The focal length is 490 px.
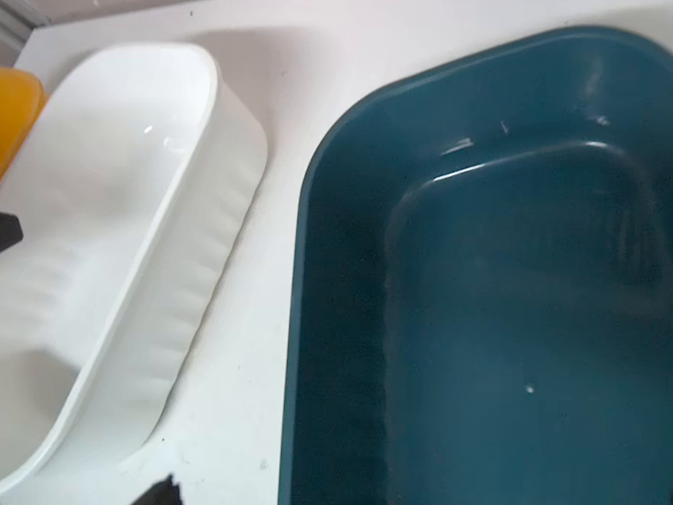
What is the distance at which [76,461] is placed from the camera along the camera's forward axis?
0.283 m

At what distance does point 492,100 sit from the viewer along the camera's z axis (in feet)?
0.751

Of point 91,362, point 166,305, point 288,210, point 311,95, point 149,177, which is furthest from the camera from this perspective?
point 149,177

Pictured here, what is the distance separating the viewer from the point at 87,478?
331 millimetres

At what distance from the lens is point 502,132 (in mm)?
241

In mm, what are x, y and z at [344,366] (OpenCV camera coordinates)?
(6, 46, 223)

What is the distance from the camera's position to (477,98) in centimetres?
23.0

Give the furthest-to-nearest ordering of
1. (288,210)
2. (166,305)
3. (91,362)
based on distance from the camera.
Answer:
(288,210)
(166,305)
(91,362)

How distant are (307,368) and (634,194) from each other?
0.160 meters

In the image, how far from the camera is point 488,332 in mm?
221

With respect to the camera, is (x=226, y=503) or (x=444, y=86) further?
(x=226, y=503)

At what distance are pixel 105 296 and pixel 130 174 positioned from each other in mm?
93

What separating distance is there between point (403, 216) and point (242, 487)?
0.505ft

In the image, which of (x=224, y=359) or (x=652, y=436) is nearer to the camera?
(x=652, y=436)

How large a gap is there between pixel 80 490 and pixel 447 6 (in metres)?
0.358

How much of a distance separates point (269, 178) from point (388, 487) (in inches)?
7.63

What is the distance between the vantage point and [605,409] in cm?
18.3

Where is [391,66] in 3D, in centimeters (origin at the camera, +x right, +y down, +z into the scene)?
(3.8, -11.4, 31.3)

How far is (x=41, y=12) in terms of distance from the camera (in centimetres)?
64.0

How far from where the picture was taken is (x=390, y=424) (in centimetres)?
23.3

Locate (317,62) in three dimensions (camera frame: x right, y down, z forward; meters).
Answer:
(-0.010, -0.127, 0.351)

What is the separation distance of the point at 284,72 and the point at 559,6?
19.6 cm

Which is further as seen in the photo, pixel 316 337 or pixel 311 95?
pixel 311 95
